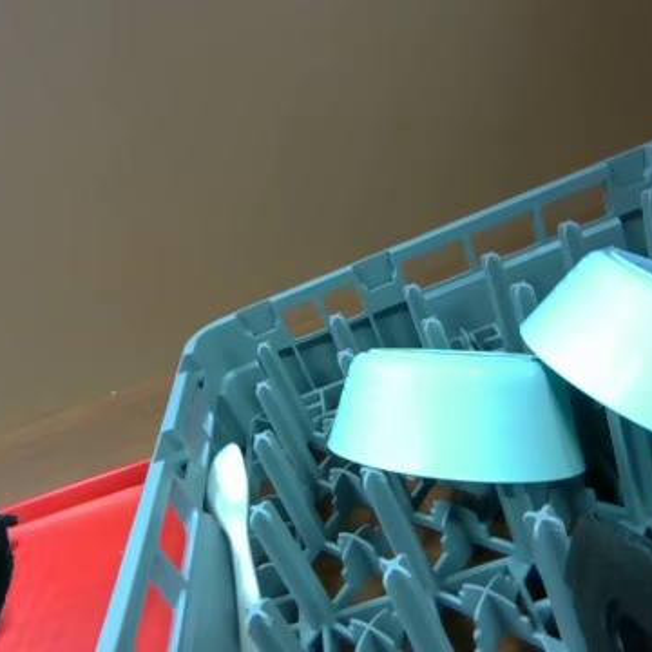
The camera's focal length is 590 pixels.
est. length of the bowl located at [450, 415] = 10.1 centimetres
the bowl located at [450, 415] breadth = 5.3 centimetres
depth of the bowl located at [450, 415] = 24.0 centimetres
